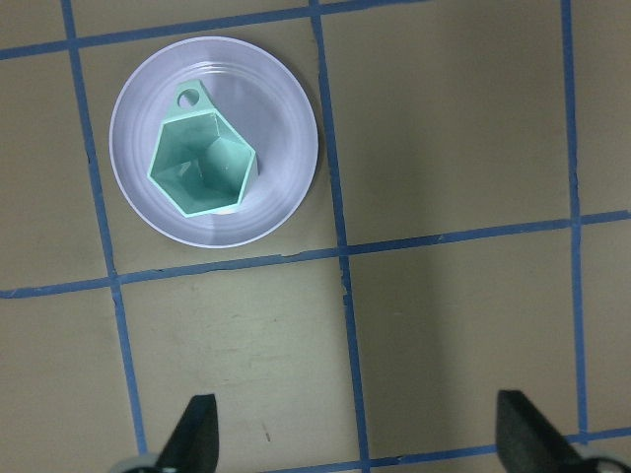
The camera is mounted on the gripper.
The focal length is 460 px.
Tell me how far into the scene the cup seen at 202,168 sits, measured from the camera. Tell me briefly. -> About 0.460 meters from the camera.
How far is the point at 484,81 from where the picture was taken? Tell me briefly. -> Roughly 0.456 meters.
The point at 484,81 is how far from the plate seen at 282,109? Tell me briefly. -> About 0.204 meters.
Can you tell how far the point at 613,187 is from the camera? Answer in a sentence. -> It's about 0.470 meters away.
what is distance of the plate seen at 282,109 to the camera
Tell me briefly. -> 0.451 meters.
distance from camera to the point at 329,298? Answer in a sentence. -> I'd say 0.485 meters.
